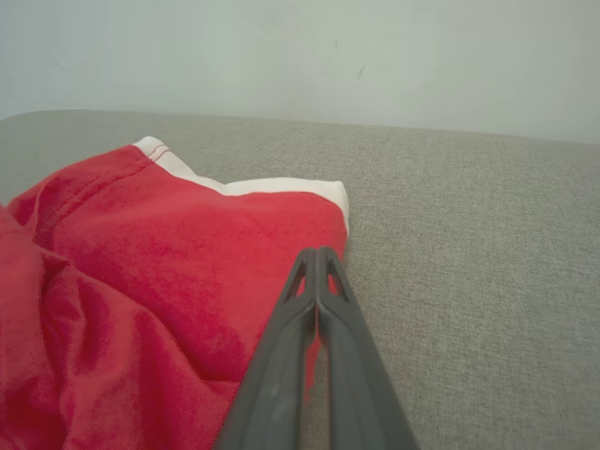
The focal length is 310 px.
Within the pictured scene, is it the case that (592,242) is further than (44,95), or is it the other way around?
(44,95)

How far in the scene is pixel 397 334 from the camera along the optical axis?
142mm

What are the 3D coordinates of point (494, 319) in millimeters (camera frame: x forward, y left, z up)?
(139, -96, -46)

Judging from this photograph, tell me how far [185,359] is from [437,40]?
0.430 m

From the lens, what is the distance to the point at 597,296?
0.138 metres

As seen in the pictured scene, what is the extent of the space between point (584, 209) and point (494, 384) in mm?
148

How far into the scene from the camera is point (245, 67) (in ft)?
1.581

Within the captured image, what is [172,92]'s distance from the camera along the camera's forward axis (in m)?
0.559

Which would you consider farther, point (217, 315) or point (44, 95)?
point (44, 95)

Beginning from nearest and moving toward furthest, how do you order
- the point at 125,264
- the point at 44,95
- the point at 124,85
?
1. the point at 125,264
2. the point at 124,85
3. the point at 44,95

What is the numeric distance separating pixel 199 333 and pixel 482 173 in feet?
0.740

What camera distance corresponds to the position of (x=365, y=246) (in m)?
0.184

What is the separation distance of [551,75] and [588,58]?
0.038 meters

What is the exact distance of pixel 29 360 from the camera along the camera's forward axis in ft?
0.347

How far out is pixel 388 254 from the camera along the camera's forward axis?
0.177 m

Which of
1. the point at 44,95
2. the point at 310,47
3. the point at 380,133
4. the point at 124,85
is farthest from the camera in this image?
the point at 44,95

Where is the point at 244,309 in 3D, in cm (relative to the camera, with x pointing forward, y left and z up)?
(12.7, 2.3, -3.5)

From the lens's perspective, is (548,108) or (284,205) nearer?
(284,205)

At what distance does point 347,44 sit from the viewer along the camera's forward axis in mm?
409

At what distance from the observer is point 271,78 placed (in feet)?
1.569

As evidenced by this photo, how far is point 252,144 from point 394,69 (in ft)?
0.779

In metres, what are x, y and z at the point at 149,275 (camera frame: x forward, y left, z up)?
(0.142, 0.068, -0.023)

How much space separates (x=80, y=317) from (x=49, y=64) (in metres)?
0.715
